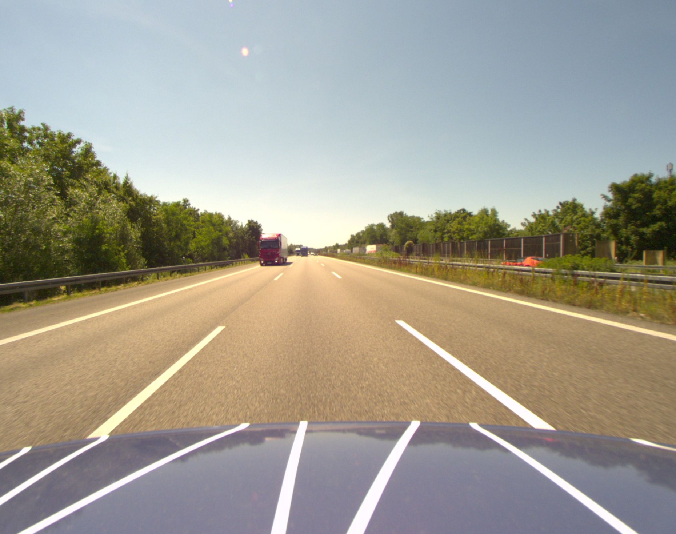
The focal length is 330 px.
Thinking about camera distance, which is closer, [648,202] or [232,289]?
[232,289]

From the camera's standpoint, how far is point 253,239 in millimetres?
71425

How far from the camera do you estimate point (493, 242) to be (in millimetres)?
53829

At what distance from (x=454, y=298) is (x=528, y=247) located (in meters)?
40.3

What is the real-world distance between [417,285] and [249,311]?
343 inches

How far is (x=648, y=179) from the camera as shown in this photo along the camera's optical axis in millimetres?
34986

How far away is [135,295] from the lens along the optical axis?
13021mm

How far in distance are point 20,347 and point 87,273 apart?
12.5m

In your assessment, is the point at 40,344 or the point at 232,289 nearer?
the point at 40,344

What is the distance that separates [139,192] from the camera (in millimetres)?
27020

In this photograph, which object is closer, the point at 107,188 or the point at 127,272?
the point at 127,272

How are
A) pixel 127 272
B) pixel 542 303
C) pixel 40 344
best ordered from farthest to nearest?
pixel 127 272, pixel 542 303, pixel 40 344

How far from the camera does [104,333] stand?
265 inches

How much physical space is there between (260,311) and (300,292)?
14.0 ft

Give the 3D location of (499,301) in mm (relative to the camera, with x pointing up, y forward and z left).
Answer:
(-1026, 10708, -4792)

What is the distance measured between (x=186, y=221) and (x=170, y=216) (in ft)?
5.89

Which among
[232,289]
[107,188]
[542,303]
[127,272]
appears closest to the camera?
[542,303]

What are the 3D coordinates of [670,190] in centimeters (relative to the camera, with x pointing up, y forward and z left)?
(715, 3389, -3023)

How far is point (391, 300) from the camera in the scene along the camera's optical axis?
1098cm

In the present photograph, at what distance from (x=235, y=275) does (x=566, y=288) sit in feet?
62.3

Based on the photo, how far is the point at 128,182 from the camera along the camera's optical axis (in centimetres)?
2469

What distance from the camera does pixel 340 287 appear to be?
592 inches

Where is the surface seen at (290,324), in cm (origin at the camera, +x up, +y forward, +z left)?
(-131, 759, 116)
